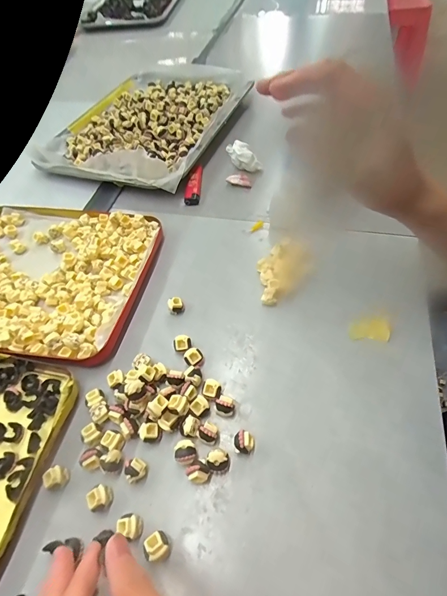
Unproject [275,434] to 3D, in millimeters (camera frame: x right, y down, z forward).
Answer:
(42, 109, 266)

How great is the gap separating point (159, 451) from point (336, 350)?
177mm

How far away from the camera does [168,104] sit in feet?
1.90

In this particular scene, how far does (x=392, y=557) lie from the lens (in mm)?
224

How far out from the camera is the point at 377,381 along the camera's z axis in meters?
0.29

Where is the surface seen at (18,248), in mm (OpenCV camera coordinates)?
(-255, -62, 413)

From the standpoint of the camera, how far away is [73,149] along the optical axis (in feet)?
1.75

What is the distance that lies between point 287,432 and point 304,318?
4.31 inches

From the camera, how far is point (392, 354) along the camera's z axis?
29.7cm

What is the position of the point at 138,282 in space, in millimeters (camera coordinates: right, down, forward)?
(-88, -17, 346)

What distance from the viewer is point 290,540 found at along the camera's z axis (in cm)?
22.9

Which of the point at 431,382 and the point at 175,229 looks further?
the point at 175,229

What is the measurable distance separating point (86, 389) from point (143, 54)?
1.14 m

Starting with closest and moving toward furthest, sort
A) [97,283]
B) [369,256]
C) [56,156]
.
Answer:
[97,283] → [369,256] → [56,156]

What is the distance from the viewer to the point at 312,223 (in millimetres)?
409

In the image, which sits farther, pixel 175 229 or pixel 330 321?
pixel 175 229

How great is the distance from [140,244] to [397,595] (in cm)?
36.5

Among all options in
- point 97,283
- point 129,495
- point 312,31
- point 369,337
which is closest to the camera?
point 129,495

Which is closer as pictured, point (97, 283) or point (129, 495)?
point (129, 495)

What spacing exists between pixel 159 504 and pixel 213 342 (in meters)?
0.14

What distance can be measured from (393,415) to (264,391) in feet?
0.34

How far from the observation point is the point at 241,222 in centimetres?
41.7

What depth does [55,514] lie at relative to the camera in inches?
9.70
